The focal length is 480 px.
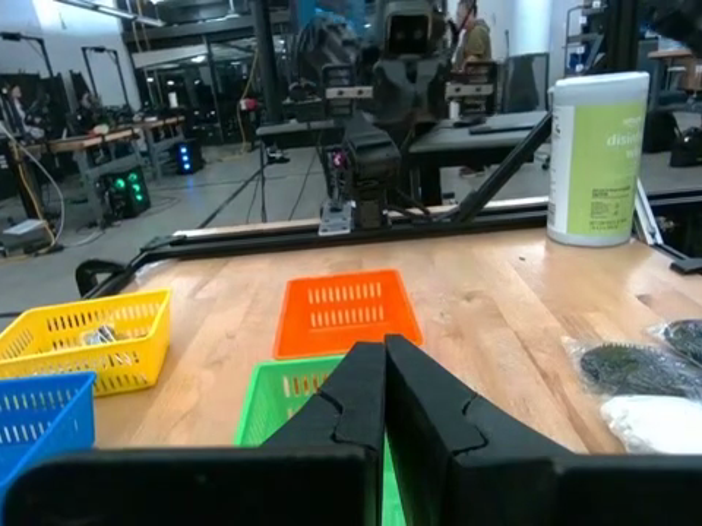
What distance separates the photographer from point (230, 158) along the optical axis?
5.375 meters

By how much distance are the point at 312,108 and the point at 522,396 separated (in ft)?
3.512

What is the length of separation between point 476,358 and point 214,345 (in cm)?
26.2

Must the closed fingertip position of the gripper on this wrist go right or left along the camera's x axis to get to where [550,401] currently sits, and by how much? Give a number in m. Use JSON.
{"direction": "right", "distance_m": 0.143}

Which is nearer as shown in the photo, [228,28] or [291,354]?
[291,354]

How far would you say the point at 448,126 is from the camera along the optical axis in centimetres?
136.4

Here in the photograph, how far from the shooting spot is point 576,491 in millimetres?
36

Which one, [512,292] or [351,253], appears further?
[351,253]

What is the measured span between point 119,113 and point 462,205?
4.547 m

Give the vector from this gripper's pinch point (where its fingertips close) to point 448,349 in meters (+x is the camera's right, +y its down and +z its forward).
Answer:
(0.082, 0.060, 0.328)

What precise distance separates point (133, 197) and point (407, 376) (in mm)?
4521

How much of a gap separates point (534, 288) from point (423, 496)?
1.664ft

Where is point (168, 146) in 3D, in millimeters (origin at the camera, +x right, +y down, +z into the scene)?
(-1892, -1205, 4856)

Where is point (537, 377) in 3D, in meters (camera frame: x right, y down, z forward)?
(0.151, 0.093, 0.387)

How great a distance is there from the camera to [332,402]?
72 millimetres

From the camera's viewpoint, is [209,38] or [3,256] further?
[209,38]

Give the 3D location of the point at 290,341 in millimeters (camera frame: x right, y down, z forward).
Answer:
(-55, 71, 427)

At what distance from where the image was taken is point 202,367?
17.76 inches

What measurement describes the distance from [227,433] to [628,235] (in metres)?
0.572

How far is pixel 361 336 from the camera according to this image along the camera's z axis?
0.473m

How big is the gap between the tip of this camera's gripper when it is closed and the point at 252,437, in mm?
206

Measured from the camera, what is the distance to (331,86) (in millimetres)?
492

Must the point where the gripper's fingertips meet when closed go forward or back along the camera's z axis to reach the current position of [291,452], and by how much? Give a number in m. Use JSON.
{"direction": "back", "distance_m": 0.073}

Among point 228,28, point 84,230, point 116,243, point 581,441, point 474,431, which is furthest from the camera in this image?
point 228,28

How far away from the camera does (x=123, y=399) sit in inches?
16.26

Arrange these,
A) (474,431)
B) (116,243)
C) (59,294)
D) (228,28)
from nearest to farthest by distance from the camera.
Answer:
(474,431) → (59,294) → (116,243) → (228,28)

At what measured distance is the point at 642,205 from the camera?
65.7cm
